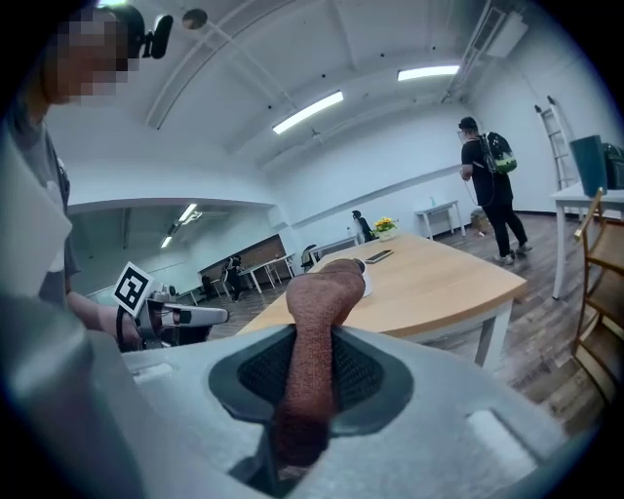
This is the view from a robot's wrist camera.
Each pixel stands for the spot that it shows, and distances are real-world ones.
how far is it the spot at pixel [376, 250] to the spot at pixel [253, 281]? 4.83 meters
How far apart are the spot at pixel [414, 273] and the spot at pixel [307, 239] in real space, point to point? 3.53 meters
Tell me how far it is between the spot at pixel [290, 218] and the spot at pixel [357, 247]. 2.84 meters
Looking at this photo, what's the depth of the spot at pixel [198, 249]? 5.41 meters
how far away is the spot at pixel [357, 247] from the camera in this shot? 1.33 meters
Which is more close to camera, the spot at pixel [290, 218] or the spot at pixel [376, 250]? The spot at pixel [376, 250]
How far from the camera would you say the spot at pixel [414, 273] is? 0.42 meters
